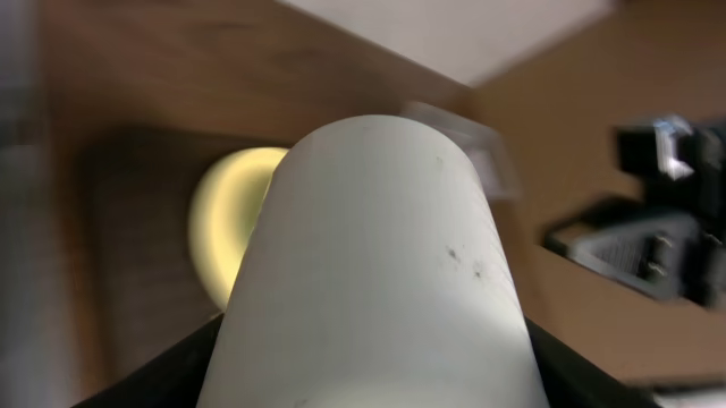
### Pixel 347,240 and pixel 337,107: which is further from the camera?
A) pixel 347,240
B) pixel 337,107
B

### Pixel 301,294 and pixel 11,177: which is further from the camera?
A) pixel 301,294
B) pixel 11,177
B

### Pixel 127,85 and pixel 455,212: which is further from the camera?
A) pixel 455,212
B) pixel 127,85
B

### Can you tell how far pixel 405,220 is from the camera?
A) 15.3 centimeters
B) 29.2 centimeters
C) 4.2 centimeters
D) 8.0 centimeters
D

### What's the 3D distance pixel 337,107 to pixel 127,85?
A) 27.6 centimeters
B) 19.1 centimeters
A

